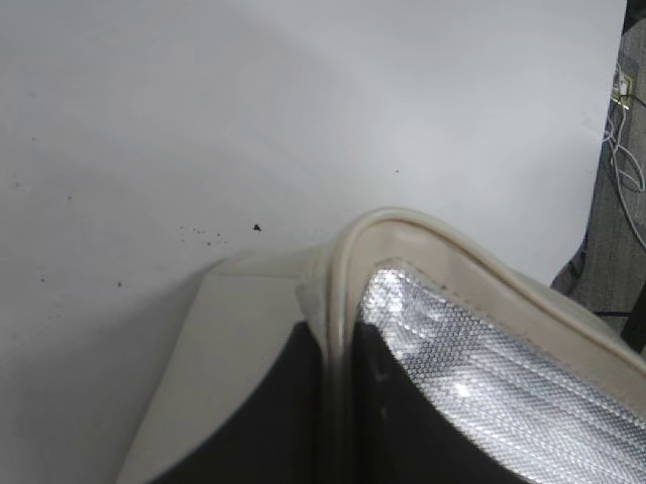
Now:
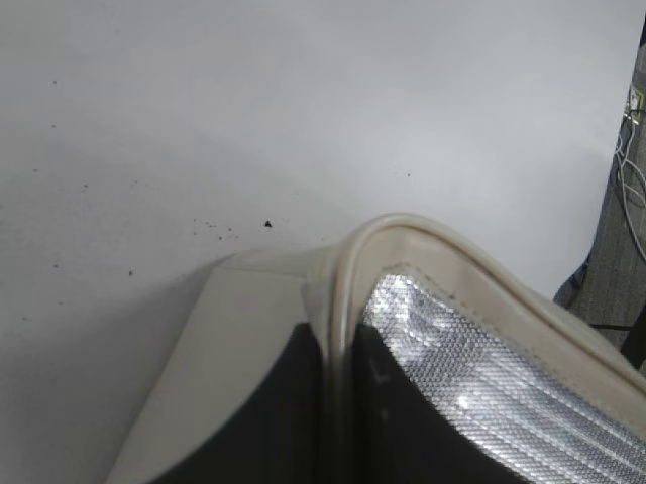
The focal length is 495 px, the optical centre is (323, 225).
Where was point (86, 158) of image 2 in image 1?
[68, 170]
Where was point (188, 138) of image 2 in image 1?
[172, 145]
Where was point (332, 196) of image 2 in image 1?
[321, 196]
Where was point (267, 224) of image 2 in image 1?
[256, 227]
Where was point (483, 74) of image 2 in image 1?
[468, 66]
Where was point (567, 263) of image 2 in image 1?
[562, 252]
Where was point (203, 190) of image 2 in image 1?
[190, 196]
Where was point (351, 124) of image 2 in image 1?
[337, 123]
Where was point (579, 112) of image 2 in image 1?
[566, 100]
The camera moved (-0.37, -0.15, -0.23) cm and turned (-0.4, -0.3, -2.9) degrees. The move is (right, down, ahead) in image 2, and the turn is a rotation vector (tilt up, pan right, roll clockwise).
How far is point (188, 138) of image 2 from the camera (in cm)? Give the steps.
Same point in image 1: (172, 145)
Lens distortion: small
With the camera's turn undone = (172, 145) rotated by (0.4, 0.3, 2.9) degrees = (179, 134)
Disparity in x = 179 - 188 = -9 px, too small to triangulate
Estimated depth ≈ 24.2 cm
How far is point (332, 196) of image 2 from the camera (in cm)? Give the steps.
Same point in image 1: (321, 196)
Lens distortion: small
With the camera's turn undone = (321, 196) rotated by (0.4, 0.3, 2.9) degrees = (325, 193)
Disparity in x = 325 - 332 = -7 px, too small to triangulate
Estimated depth ≈ 27.0 cm
